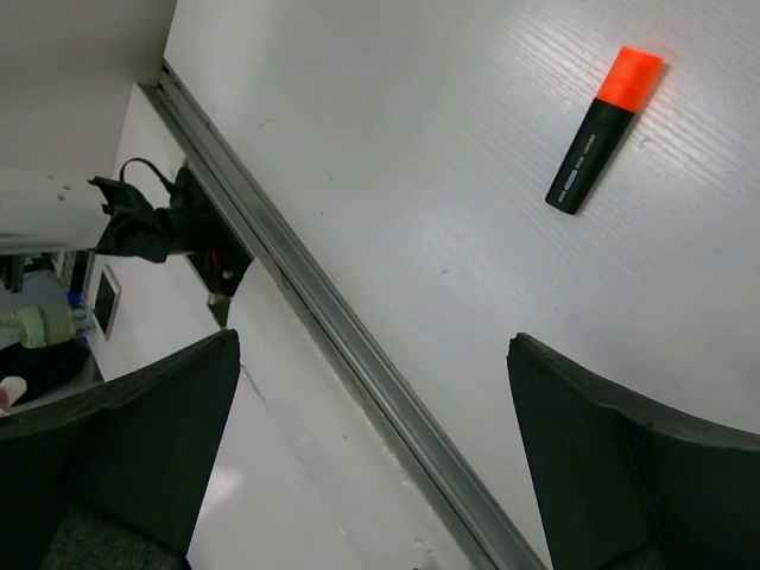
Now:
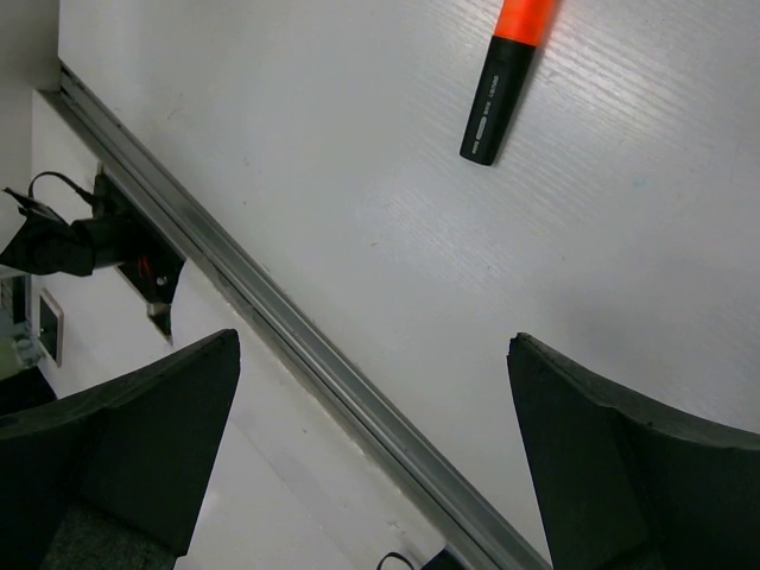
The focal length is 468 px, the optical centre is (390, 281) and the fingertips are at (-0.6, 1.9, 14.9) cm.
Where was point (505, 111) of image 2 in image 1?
[596, 168]
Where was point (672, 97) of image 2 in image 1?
out of view
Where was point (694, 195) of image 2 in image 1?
out of view
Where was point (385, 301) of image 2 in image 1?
[446, 325]
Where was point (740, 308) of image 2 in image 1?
out of view
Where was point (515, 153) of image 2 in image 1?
[599, 207]
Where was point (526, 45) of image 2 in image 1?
[626, 111]
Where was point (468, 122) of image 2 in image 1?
[558, 173]
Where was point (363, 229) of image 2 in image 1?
[436, 256]
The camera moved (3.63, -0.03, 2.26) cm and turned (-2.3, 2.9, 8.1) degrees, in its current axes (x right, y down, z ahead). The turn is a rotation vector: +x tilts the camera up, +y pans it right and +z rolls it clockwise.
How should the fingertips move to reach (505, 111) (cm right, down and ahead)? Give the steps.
Match in image 1: (596, 168)
Lens distortion: small
Without the rotation = (596, 168) rotated by (2.3, -2.9, -8.1) degrees = (552, 124)
Disparity in x = 552 - 505 = 47 px
Pixels from centre = 552 - 390 = 162 px
Depth = (focal length × move right - pixels from centre × move ahead) / disparity = (468 × 3.63 - 162 × 2.26) / 47 = (1698.84 - 366.12) / 47 = 1332.72 / 47 = 28.4 cm
Right of the camera = (x - centre x) × depth / focal length = (505 - 390) × 28.4 / 468 = 7.0 cm
Down from the camera = (y - centre y) × depth / focal length = (111 - 281) × 28.4 / 468 = -10.3 cm
From the fingertips = (right, down, depth) - fingertips = (7.0, -10.3, 28.4) - (-0.6, 1.9, 14.9) = (7.6, -12.2, 13.5) cm
Is that point where the fingertips would close? no
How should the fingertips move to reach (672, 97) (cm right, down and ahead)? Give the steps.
Match in image 1: out of view, so can't triangulate
Estimated depth ≈ 24.0 cm
Right of the camera ≈ 14.7 cm
Down from the camera ≈ -9.6 cm
From the fingertips = (right, down, depth) - fingertips = (14.7, -9.6, 24.0) - (-0.6, 1.9, 14.9) = (15.3, -11.5, 9.1) cm
Is that point where the fingertips would close? no
